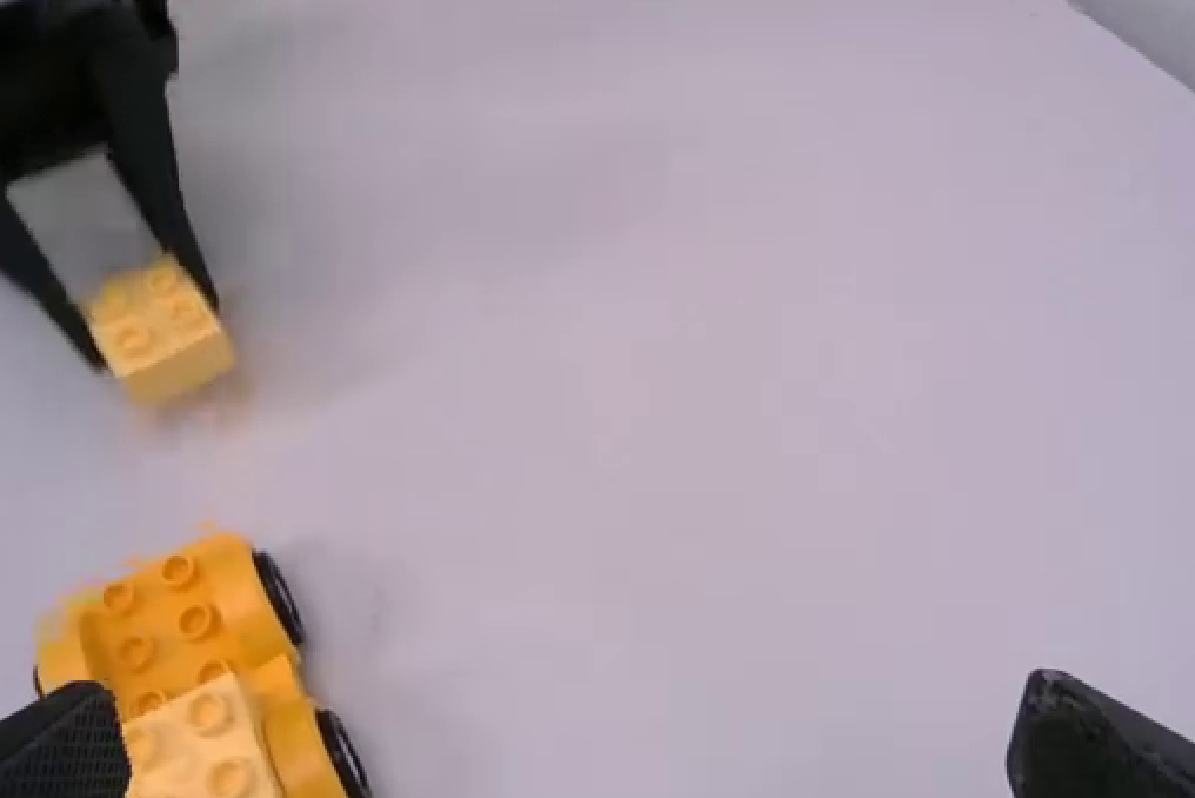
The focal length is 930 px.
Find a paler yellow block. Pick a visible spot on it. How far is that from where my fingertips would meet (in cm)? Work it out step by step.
Where the fingertips would meet: at (564, 728), depth ≈ 9.5 cm
Paler yellow block: at (161, 337), depth ≈ 26.5 cm
Ahead = object depth - fingertip depth = 26.5 - 9.5 = 17.0 cm
Right of the fingertips ≈ -11.5 cm
Down from the fingertips ≈ -5.0 cm
Straight-line distance = sqrt(ahead^2 + right^2 + down^2) = sqrt(17.0^2 + (-11.5)^2 + (-5.0)^2) = 21.1 cm
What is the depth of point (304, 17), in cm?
41.6
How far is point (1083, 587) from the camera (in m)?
0.256
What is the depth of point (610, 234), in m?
0.335
